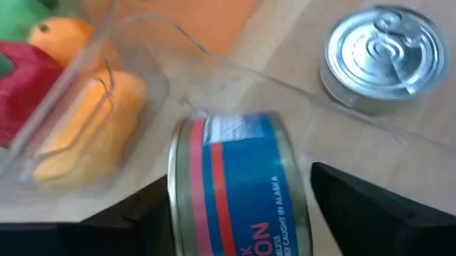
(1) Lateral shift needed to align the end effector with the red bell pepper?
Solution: Left 15.3 centimeters
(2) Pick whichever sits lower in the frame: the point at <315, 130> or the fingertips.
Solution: The fingertips
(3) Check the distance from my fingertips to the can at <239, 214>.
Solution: 3.5 centimeters
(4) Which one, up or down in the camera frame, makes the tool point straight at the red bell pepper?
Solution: Up
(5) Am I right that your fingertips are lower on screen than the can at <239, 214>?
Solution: No
